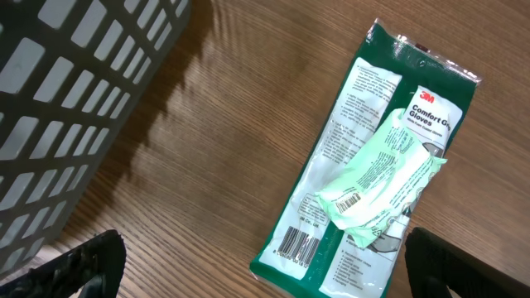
> What advance is still needed to bring the fingertips level with the green pack @ (310,261) in cm? Use a full sentence.
To be level with the green pack @ (310,261), the gripper must still advance 12.3 cm.
> Where is the green pack @ (310,261) left-right relative to the gripper fingers, and how far in cm? Use a full sentence.
The side-to-side move that centers the gripper on the green pack @ (310,261) is 4.5 cm right.
